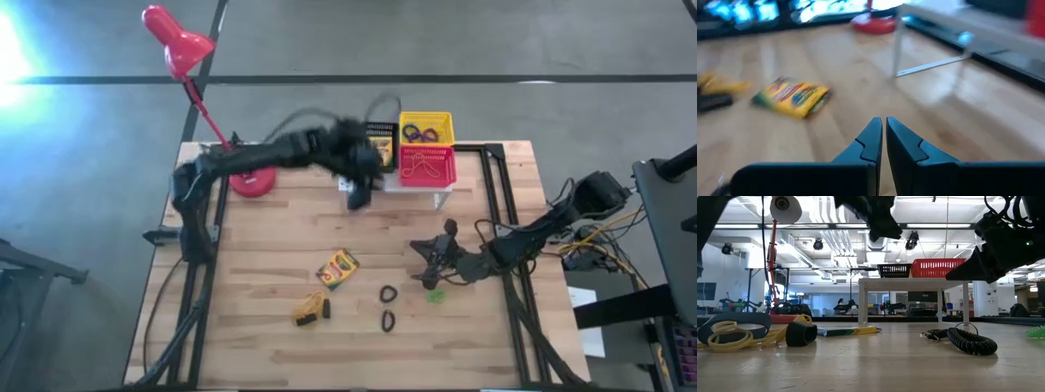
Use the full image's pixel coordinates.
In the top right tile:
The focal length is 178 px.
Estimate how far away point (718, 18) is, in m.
0.494
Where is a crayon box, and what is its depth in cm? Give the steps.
Location: (793, 97)
Edge pixels: (760, 91), (824, 105)
Apparent size = √((824 - 760)² + (105 - 91)²) = 66 px
Physical size ≈ 11.1 cm
Distance from the camera = focal length × physical size / apparent size = 178 × 11.1 / 66 = 29.9 cm
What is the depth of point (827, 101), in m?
0.293
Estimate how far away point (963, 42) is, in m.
0.459
